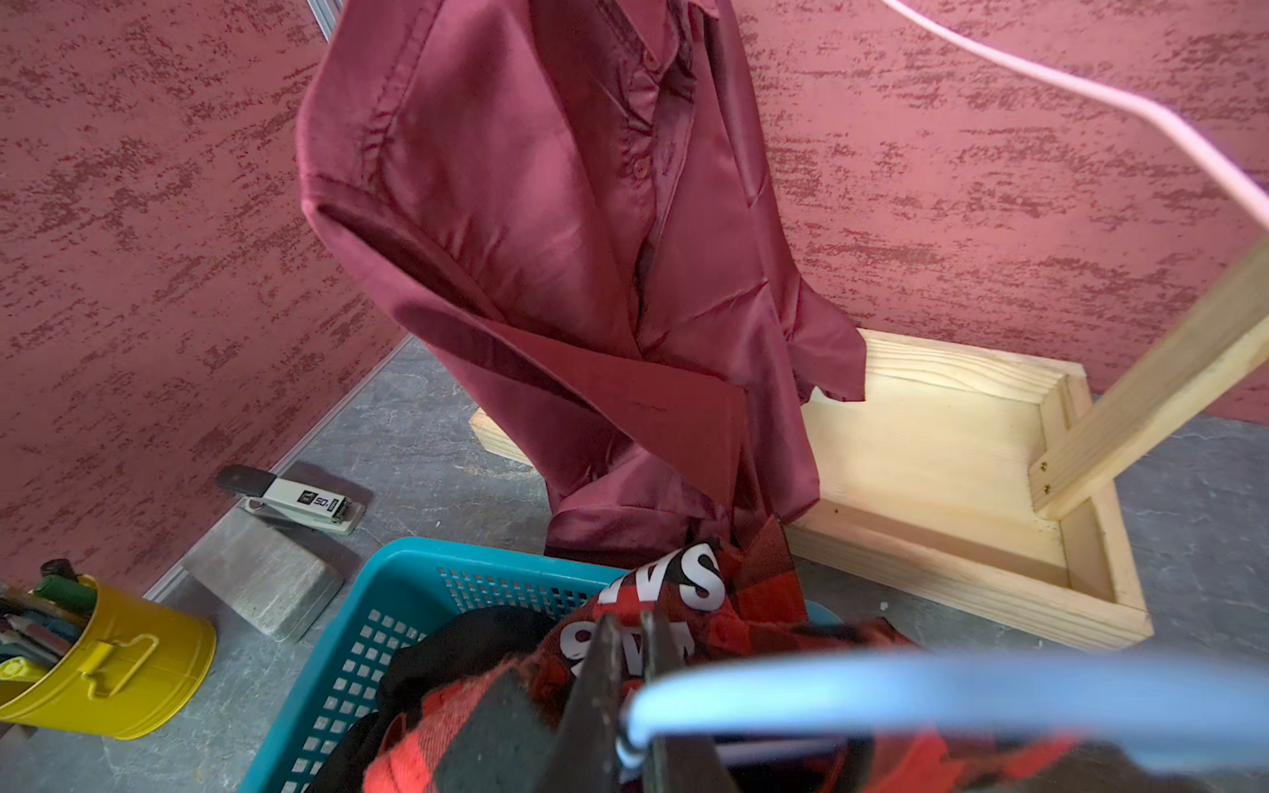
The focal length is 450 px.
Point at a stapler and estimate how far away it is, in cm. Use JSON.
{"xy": [297, 502], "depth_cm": 46.4}
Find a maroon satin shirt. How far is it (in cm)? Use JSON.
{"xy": [535, 177], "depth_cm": 17.2}
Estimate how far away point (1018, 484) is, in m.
0.409
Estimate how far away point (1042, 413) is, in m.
0.438
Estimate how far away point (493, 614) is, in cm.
32.4
